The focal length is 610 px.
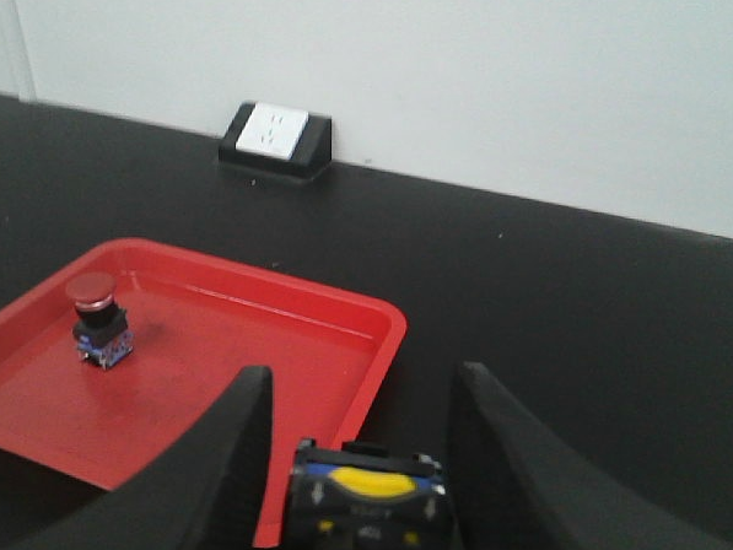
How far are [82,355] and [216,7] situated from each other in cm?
57.3

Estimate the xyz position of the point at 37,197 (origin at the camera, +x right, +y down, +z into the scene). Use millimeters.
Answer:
(-418, -99, 769)

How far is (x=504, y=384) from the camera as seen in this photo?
0.54m

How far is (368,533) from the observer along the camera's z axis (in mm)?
104

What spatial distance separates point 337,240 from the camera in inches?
28.54

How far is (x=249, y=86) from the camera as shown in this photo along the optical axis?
915 millimetres

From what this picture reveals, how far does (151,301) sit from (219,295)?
0.07m

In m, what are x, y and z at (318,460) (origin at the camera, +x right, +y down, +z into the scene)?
(-0.009, 0.034, 0.113)

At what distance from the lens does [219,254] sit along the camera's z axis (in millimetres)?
683

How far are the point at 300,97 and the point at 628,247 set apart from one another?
1.643 feet

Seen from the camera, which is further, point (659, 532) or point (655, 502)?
point (655, 502)

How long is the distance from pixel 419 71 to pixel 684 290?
1.404 feet

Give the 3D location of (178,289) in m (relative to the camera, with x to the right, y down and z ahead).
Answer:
(-0.192, 0.014, 0.619)

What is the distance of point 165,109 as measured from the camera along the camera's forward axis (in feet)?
3.25

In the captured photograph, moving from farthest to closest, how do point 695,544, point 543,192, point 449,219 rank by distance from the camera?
point 543,192
point 449,219
point 695,544

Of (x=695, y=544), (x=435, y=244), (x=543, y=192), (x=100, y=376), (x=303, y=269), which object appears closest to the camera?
(x=695, y=544)

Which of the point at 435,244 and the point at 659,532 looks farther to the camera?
the point at 435,244

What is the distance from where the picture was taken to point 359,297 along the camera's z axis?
0.58 meters

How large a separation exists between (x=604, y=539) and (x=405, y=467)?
0.06 metres

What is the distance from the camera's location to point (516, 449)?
8.6 centimetres

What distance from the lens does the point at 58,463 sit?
403mm

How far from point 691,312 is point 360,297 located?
1.166 ft

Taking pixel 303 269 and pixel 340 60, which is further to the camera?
pixel 340 60
